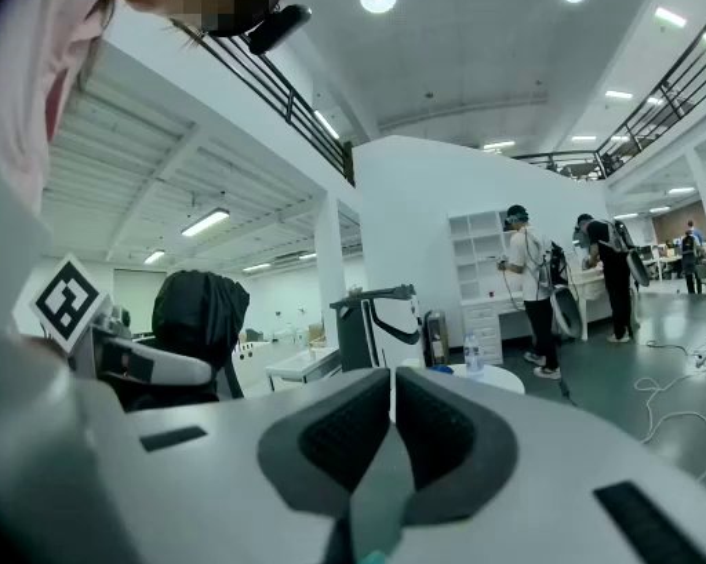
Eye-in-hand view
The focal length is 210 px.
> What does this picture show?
It shows a wide-angle view from a gripper inside a bright, white-walled workspace where several people are standing.
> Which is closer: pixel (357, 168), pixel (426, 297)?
pixel (426, 297)
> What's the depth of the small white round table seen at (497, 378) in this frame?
2.2 feet
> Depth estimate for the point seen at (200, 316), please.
0.6 feet
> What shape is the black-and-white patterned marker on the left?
It is a square, tilted so that it looks like a diamond.
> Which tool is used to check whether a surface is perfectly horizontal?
A spirit level
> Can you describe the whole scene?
A gripper with dark jaws fills the foreground of a large indoor space with white walls, a dark greenish floor and railings along an upper level. On the right, people wearing backpacks stand near a white desk and shelves, with cables lying on the floor. Part of a person in a pink top is visible close to the camera at the upper left.
